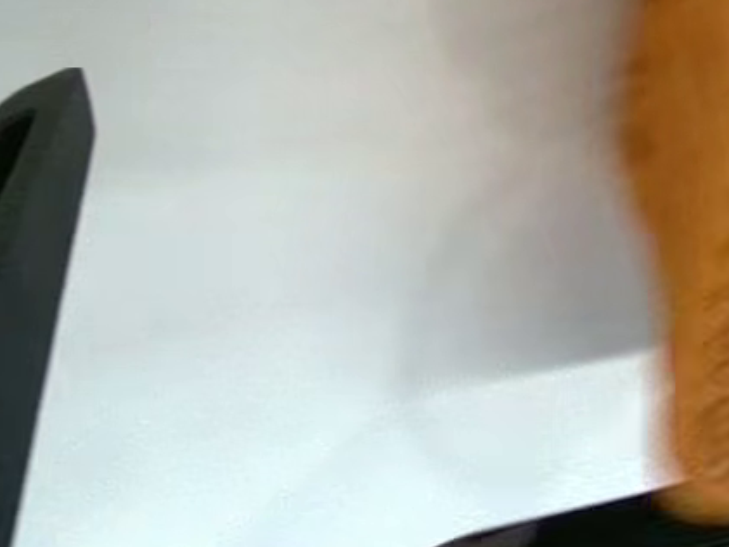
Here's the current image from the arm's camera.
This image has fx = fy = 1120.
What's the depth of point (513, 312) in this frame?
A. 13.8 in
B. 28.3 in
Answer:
A
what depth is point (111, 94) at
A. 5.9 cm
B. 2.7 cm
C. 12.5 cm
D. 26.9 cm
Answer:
D
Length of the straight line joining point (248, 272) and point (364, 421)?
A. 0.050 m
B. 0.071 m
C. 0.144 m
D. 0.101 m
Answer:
B
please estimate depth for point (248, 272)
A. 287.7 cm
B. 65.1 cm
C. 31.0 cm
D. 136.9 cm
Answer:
C
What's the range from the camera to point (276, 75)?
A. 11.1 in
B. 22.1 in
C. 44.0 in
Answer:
A
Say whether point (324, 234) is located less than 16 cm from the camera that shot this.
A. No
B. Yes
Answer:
A
